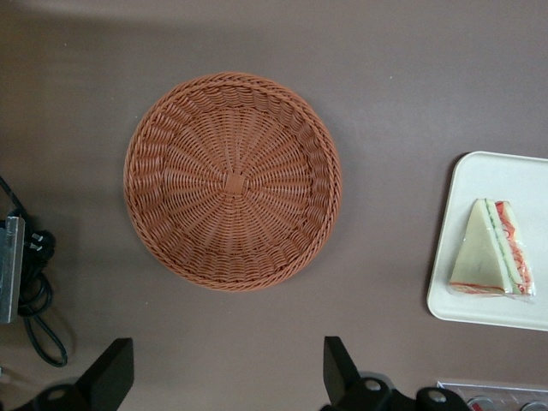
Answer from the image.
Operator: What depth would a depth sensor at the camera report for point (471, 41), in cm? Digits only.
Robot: 46.2
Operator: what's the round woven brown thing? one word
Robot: Basket
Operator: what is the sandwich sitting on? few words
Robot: on a white tray
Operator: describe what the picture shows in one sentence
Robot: A gray surface seen from above with a round wicker basket, a wrapped sandwich on a white tray at the right, black cables at the left and dark gripper fingers at the bottom edge.
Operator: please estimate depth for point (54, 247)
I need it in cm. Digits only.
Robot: 51.7
